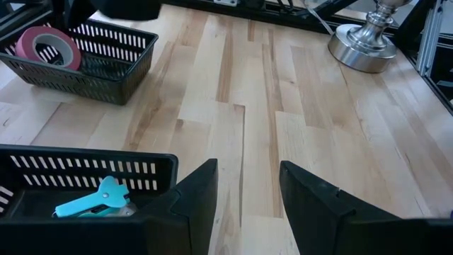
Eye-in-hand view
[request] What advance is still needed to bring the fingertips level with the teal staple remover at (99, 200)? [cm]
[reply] 5.8 centimeters
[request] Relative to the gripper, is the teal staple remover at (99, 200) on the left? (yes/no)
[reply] yes
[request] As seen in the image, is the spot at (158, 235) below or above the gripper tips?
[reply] below
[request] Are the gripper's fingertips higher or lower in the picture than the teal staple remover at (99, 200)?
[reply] higher
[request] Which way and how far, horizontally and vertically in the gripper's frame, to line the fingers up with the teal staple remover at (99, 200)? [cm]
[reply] left by 11.6 centimeters / down by 6.2 centimeters
